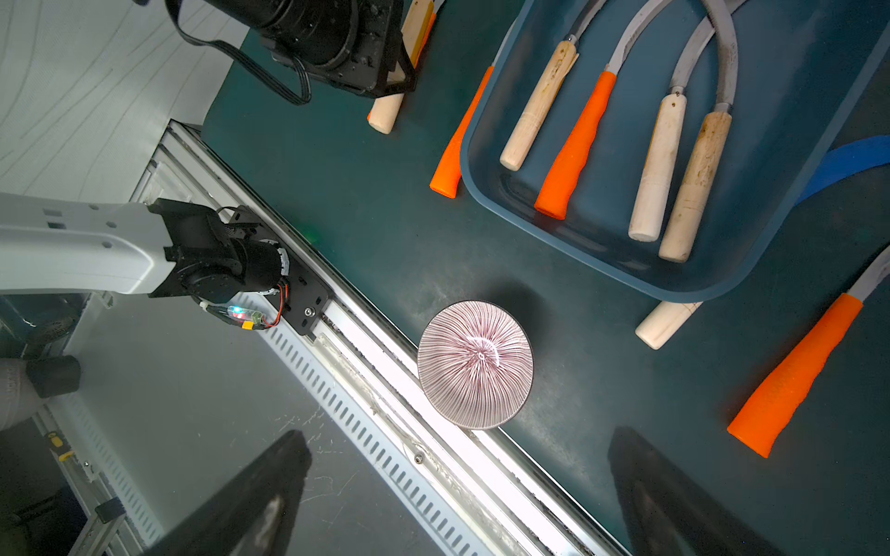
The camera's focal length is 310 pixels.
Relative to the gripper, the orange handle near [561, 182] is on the right.
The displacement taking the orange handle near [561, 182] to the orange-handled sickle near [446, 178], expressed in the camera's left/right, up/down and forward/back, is 0.113 m to the left, 0.015 m up and 0.042 m forward.
